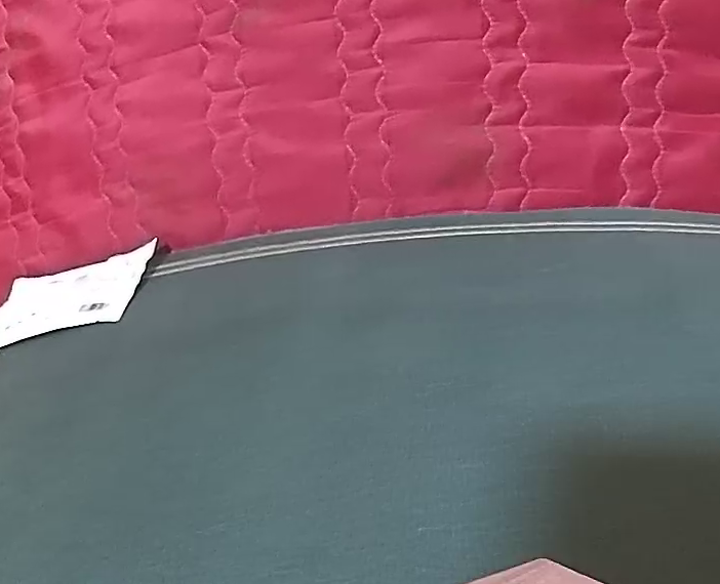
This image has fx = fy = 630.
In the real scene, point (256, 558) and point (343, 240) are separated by 27.6 centimeters, point to point.
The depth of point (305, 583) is 18.0 centimeters.
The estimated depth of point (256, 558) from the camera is 19.3 centimeters.
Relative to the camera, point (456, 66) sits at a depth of 43.1 centimeters.
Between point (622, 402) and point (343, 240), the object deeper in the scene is point (343, 240).
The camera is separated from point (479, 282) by 34.8 centimeters.
